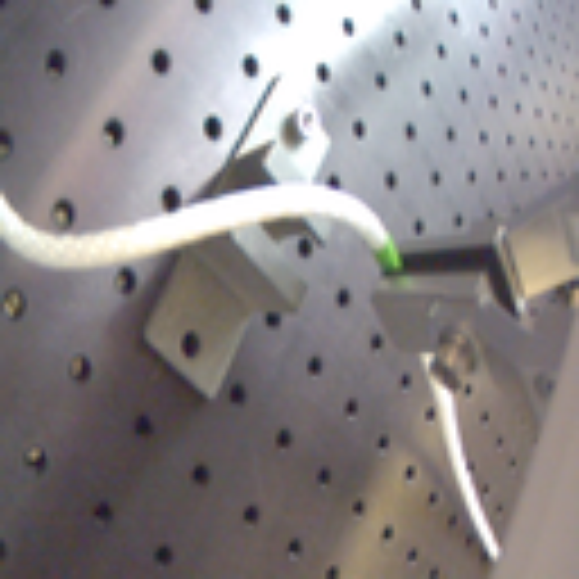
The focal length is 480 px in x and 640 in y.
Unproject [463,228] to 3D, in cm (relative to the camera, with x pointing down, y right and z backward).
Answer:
(-2.6, 9.2, -24.5)

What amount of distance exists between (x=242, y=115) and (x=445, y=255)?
8.1 centimetres

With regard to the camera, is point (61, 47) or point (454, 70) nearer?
point (61, 47)

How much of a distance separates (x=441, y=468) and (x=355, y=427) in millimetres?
70

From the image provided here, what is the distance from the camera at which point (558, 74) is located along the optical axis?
13.36 inches

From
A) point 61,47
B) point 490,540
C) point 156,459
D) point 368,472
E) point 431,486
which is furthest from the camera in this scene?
point 490,540

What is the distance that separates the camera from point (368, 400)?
201mm

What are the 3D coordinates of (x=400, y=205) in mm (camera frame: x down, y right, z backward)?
(-30, 49, -213)

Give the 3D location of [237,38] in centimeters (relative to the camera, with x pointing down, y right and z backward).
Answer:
(-6.9, -2.0, -16.1)

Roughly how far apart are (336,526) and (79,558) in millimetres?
106

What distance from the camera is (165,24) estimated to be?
0.144 metres

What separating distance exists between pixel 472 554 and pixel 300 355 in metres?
0.168

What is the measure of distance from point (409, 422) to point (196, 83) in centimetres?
14.8

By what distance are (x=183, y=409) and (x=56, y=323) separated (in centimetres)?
4.6

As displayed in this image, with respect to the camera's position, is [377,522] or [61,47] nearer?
[61,47]

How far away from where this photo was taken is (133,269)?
14.0 cm

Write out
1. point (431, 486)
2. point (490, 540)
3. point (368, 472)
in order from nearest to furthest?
point (368, 472) < point (431, 486) < point (490, 540)

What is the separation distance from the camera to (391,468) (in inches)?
8.32

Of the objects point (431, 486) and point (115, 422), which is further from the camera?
point (431, 486)

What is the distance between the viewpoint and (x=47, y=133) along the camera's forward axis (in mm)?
123

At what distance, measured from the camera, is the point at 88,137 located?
0.131 metres

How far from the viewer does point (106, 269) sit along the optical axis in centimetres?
13.5

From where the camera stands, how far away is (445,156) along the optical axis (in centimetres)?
23.5
